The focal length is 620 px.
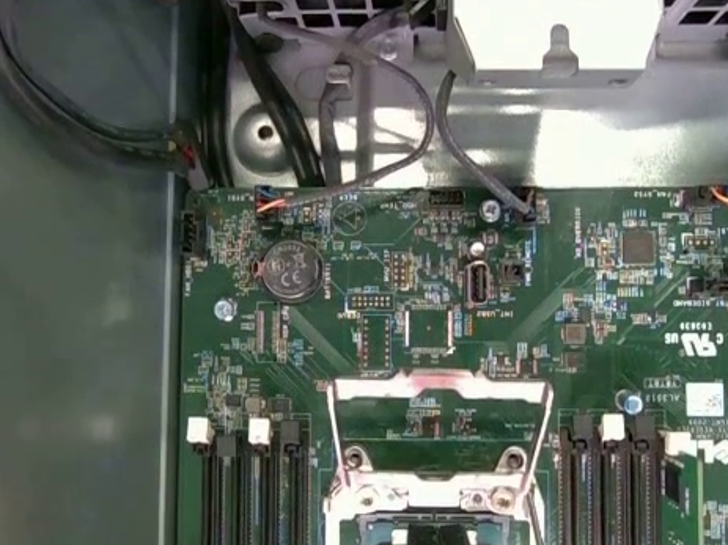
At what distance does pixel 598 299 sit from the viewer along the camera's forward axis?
0.21 meters

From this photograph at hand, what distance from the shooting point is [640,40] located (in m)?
0.14

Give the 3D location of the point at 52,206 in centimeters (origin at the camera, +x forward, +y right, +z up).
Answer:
(15.5, -7.5, 1.6)

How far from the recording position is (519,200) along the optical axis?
0.19m

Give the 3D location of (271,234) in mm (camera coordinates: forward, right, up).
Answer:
(227, -33, 14)

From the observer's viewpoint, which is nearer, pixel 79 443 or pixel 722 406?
pixel 79 443

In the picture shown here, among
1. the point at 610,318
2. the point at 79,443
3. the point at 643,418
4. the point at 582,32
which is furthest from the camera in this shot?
the point at 610,318

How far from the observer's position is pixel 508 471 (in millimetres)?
202

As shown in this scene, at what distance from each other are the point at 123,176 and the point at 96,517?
98 millimetres

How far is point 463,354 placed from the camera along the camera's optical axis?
0.712ft

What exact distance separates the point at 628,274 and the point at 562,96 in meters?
0.07

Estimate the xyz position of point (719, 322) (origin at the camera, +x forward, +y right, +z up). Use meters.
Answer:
(0.209, 0.125, -0.018)

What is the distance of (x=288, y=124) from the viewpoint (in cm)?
23.9

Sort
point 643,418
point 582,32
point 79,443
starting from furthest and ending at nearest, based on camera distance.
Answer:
1. point 643,418
2. point 79,443
3. point 582,32

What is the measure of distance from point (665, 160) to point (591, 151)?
0.093ft

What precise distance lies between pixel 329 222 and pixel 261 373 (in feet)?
0.19

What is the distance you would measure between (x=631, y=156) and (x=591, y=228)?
0.04 metres

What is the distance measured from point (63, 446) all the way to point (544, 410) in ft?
0.48

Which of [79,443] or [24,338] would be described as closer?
[24,338]

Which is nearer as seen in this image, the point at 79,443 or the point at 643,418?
the point at 79,443

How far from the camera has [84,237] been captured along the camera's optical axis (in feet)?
0.56

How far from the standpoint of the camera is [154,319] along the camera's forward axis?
0.702 ft

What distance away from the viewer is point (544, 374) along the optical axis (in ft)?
0.70
